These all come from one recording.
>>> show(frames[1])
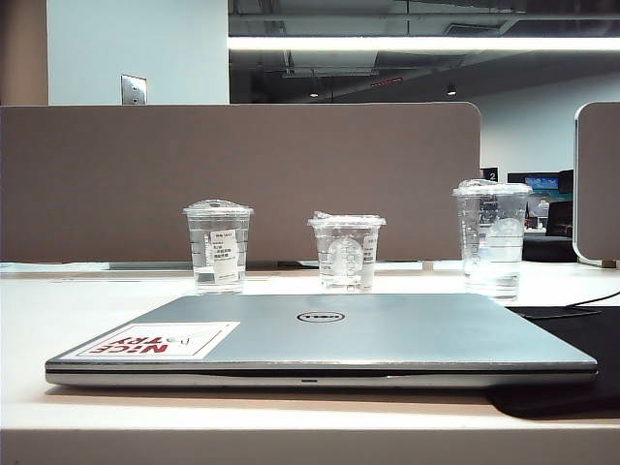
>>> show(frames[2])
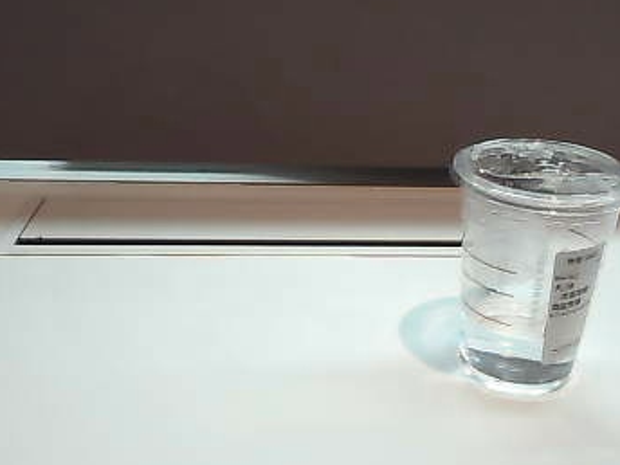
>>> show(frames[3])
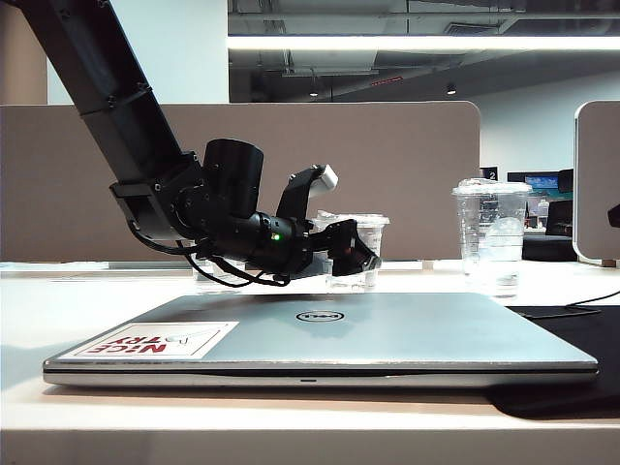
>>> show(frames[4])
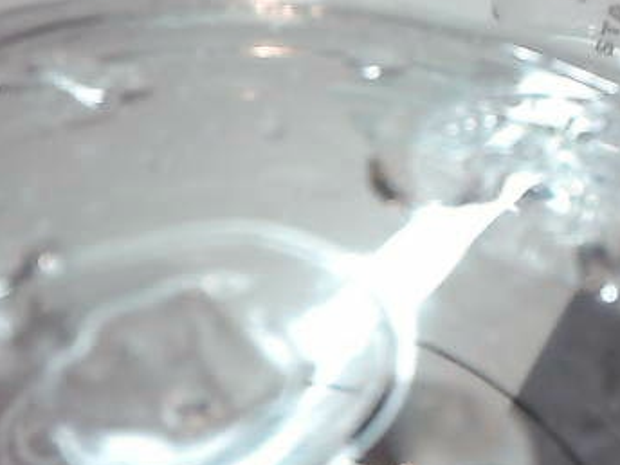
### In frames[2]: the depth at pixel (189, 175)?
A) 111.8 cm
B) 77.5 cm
B

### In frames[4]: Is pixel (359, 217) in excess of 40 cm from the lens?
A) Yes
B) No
B

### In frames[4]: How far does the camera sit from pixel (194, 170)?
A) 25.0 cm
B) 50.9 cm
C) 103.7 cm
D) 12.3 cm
A

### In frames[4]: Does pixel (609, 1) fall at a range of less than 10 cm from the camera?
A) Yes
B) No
B

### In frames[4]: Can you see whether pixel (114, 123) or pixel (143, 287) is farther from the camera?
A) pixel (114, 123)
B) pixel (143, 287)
A

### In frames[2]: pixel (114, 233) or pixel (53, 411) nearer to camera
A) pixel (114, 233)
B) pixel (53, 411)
B

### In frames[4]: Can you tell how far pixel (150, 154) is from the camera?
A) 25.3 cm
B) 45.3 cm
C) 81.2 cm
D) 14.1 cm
A

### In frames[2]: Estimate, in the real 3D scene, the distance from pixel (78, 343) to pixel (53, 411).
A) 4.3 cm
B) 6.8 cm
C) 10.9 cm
B

